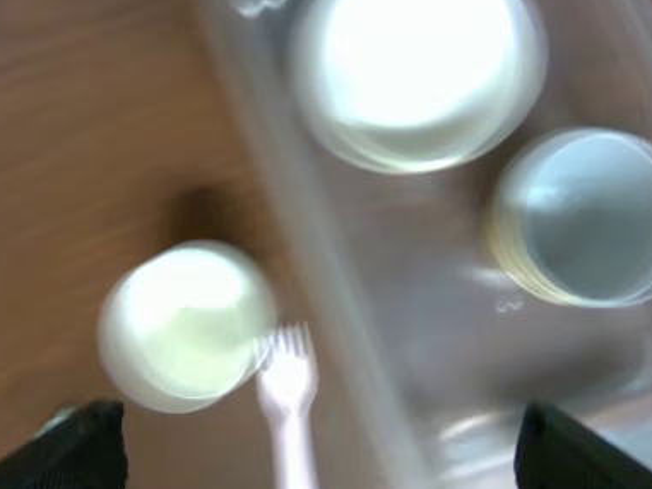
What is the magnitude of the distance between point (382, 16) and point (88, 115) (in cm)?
20.9

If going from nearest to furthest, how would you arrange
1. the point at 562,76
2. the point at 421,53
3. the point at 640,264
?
the point at 640,264, the point at 421,53, the point at 562,76

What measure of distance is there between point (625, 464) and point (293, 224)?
297 mm

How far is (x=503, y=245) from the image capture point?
0.298 m

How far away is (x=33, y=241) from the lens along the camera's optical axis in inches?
14.61

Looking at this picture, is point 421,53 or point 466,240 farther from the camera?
point 466,240

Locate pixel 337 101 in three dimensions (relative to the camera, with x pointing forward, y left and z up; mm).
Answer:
(301, -6, 78)

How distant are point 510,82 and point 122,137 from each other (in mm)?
246

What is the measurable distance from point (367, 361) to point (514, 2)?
22.2 centimetres

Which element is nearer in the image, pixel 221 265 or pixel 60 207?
pixel 221 265

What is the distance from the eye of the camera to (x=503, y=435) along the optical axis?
34.7cm

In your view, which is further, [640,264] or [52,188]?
[52,188]

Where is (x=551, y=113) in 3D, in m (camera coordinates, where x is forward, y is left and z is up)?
(0.349, -0.141, 0.082)

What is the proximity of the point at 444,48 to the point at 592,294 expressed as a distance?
147mm

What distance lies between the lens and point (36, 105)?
373 millimetres

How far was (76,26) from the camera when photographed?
1.221 feet

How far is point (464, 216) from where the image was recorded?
35.1cm

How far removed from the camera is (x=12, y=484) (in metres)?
0.064

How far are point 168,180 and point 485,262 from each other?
0.693 ft

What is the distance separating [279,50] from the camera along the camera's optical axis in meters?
0.362

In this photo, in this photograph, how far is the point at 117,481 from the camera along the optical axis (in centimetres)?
9.5

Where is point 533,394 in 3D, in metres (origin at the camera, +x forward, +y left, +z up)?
(0.347, -0.128, -0.092)

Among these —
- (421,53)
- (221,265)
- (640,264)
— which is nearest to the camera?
(640,264)
